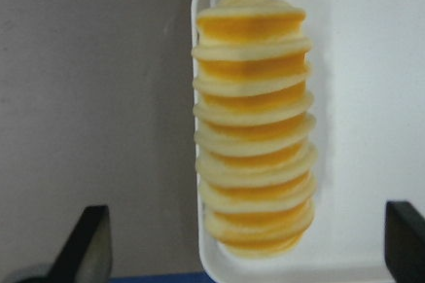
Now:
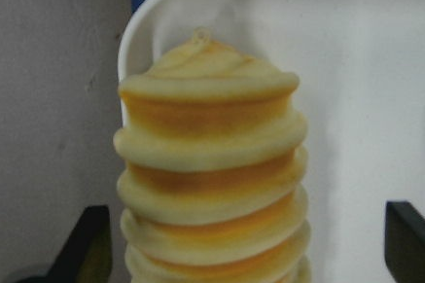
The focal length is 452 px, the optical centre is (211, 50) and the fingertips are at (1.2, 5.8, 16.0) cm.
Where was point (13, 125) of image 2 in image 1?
[115, 58]
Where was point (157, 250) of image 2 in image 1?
[221, 117]
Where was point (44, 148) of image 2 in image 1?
[134, 74]
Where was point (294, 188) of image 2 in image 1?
[305, 79]
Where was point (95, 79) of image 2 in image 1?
[171, 24]
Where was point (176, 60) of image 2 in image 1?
[230, 0]
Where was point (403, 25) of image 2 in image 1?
out of view
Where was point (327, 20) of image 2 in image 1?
out of view
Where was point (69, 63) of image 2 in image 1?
[155, 12]
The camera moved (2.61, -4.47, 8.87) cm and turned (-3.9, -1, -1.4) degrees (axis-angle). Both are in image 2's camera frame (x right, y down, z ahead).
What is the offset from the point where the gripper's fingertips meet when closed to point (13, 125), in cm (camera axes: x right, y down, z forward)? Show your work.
In image 1: (115, 58)
Lens distortion: small
Corrected for the turn = (115, 58) rotated by (3.9, 1, 1.4) degrees = (123, 25)
Shift in x = 123 − 13 = 110 px
Pixels from centre = 123 − 211 = -88 px
Depth = (focal length × move right − pixels from centre × move ahead) ÷ shift = (452 × 2.61 − (-88) × 8.87) ÷ 110 = (1179.72 − (-780.56)) ÷ 110 = 1960.28 ÷ 110 = 17.8 cm
Right of the camera = (x − centre x) × depth ÷ focal length = (13 − 211) × 17.8 ÷ 452 = -7.8 cm
Down from the camera = (y − centre y) × depth ÷ focal length = (125 − 50) × 17.8 ÷ 452 = 3.0 cm
From the fingertips = (right, down, depth) − fingertips = (-7.8, 3.0, 17.8) − (1.2, 5.8, 16.0) = (-9.0, -2.8, 1.8) cm
Would the fingertips close on that exact spot? no
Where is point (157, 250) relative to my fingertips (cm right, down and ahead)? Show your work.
In image 1: (221, 117)
Lens distortion: small
Corrected for the turn = (221, 117) rotated by (3.9, 1, 1.4) degrees = (228, 86)
Shift in y = 86 − 250 = -164 px
Pixels from centre = 86 − 50 = 36 px
Depth = (focal length × move down − pixels from centre × move ahead) ÷ shift = (452 × (-4.47) − 36 × 8.87) ÷ (-164) = (-2020.44 − 319.32) ÷ (-164) = -2339.76 ÷ (-164) = 14.3 cm
Right of the camera = (x − centre x) × depth ÷ focal length = (157 − 211) × 14.3 ÷ 452 = -1.7 cm
Down from the camera = (y − centre y) × depth ÷ focal length = (250 − 50) × 14.3 ÷ 452 = 6.3 cm
From the fingertips = (right, down, depth) − fingertips = (-1.7, 6.3, 14.3) − (1.2, 5.8, 16.0) = (-2.9, 0.5, -1.7) cm
Would the fingertips close on that exact spot? maybe
